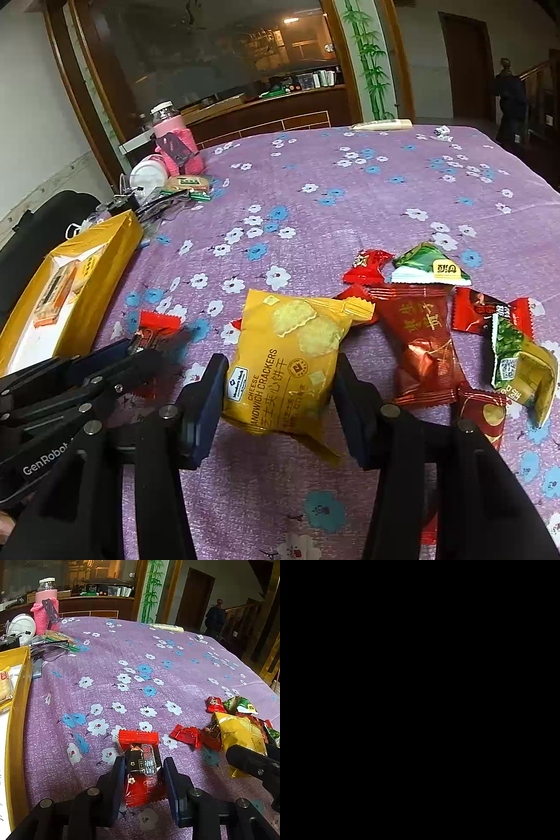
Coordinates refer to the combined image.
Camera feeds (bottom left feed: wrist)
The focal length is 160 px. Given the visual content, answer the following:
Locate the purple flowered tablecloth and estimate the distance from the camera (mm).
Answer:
(119, 656), 326 mm

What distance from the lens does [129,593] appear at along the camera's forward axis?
3.177 ft

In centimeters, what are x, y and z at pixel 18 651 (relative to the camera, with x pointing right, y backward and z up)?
(-21.0, -21.1, 9.3)

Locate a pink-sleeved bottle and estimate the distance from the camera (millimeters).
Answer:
(40, 618), 354 millimeters

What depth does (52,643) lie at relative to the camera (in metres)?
0.280

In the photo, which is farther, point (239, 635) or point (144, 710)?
point (239, 635)

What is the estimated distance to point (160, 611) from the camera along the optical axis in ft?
3.982

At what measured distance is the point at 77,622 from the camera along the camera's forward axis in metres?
0.500

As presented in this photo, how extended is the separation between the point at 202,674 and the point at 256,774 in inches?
11.05

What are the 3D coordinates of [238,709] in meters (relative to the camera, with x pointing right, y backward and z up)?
(0.148, -0.209, -0.011)

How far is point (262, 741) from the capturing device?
126 millimetres

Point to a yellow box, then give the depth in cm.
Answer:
(16,722), 12.1 cm

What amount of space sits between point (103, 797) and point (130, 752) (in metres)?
0.051

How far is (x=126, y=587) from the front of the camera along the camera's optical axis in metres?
0.958

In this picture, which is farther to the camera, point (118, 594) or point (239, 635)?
point (239, 635)

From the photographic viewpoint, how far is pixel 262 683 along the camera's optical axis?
390mm

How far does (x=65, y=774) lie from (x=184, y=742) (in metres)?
0.135

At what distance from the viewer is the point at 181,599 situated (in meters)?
3.924

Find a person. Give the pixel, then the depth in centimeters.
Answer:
(214,615), 254.2 centimeters

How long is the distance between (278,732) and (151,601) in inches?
52.71

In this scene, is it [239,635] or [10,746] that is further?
[239,635]
